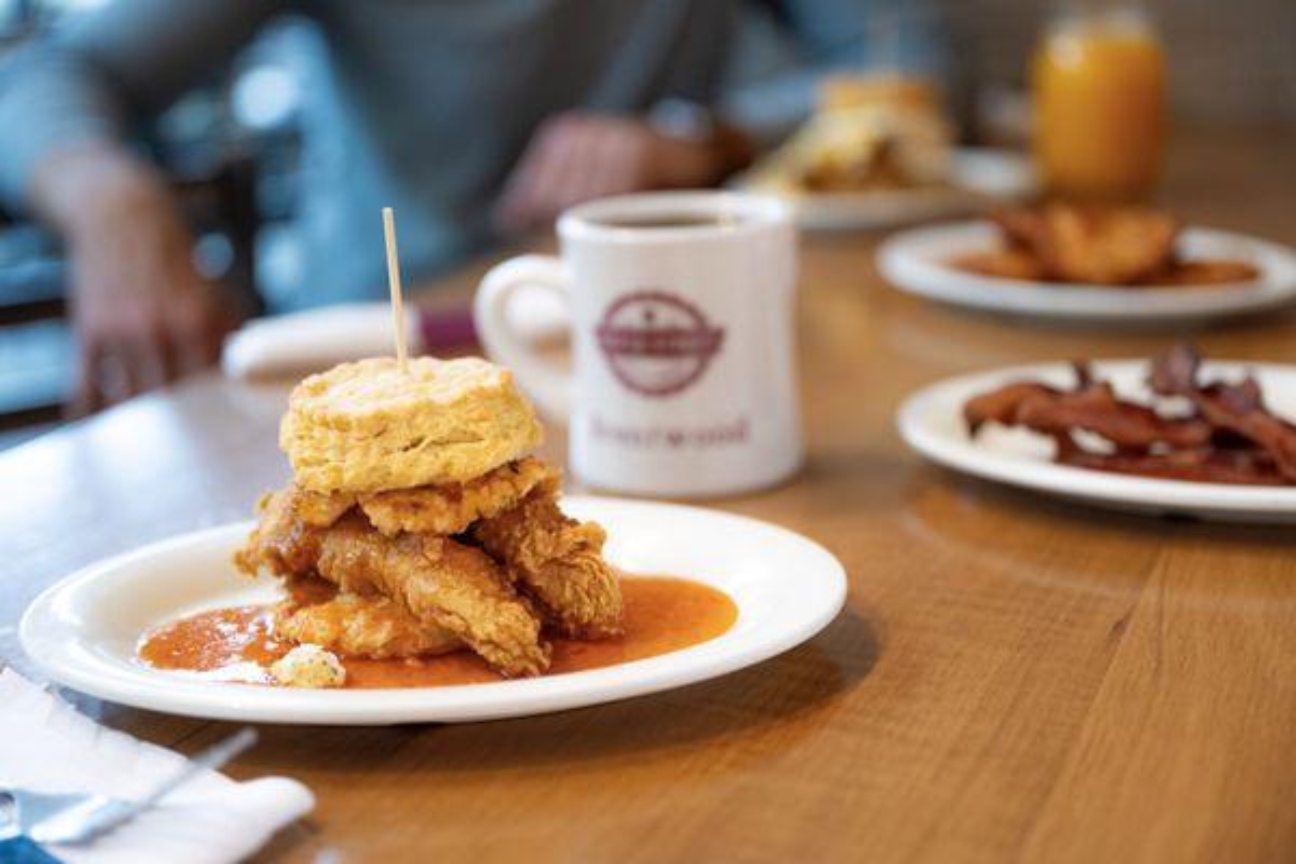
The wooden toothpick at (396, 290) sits 0.8 meters from the camera.
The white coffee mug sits 0.9 meters from the camera.
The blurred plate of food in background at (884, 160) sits 1.7 meters from the camera.
